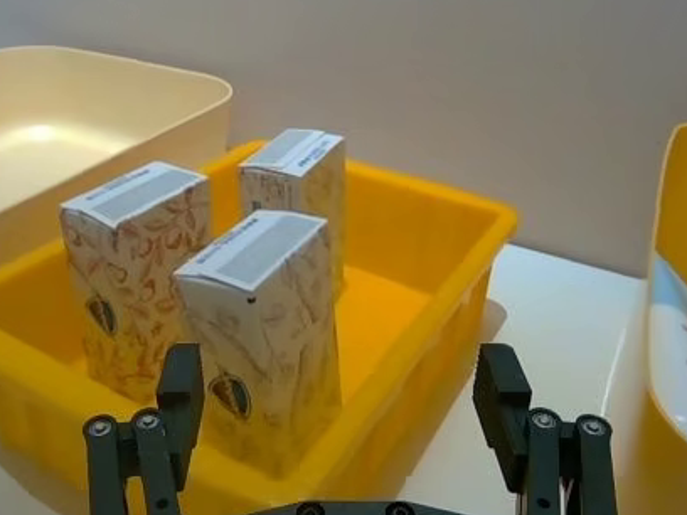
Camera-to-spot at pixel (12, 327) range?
Around 0.289 metres.
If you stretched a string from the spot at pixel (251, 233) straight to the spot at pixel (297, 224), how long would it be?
Around 0.019 metres.
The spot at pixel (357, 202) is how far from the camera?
Around 0.414 metres.
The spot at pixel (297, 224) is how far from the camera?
Around 0.266 metres.
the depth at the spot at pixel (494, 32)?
Around 0.429 metres.
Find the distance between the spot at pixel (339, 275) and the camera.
Around 0.400 metres.
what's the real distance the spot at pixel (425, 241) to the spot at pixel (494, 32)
Around 0.147 metres.
